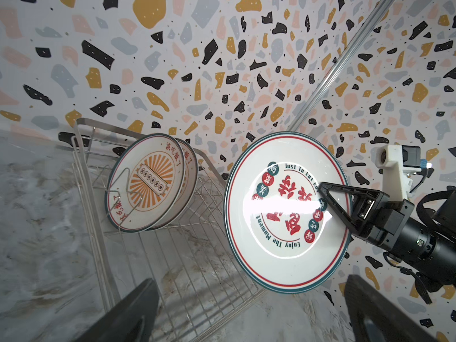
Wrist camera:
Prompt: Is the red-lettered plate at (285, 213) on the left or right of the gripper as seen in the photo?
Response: That's right.

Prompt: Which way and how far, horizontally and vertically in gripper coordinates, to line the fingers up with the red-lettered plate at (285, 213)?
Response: It's 1.9 in to the right and 2.9 in down in the gripper's frame.

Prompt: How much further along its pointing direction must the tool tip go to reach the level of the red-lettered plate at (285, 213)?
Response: Approx. 6.1 in.

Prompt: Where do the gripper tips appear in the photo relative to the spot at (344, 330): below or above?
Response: The gripper tips appear above the spot at (344, 330) in the photo.

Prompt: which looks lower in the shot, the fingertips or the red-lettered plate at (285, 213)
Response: The fingertips are lower in the shot.

